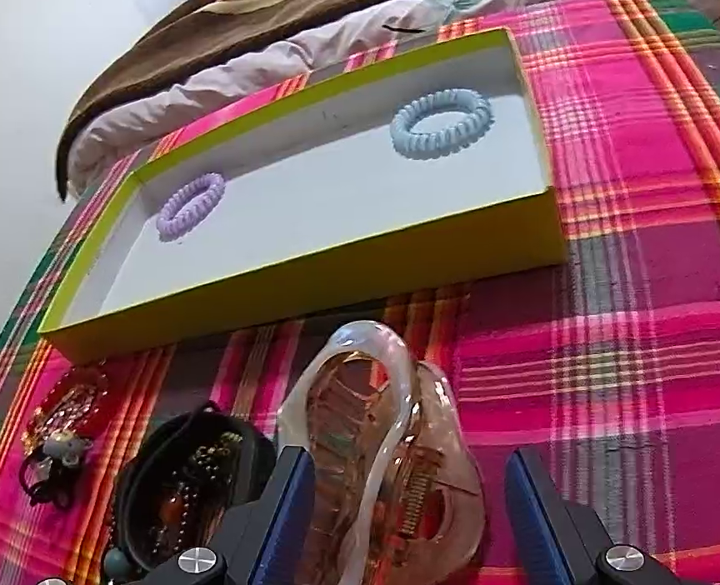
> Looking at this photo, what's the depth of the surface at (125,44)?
Roughly 67.7 inches.
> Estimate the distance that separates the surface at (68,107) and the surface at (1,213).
18.3 inches
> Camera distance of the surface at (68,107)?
Looks like 58.7 inches.
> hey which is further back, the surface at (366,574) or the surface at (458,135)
I think the surface at (458,135).
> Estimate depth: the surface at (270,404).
Estimated at 7.5 inches.
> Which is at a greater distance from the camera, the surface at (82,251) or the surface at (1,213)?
My answer is the surface at (1,213).
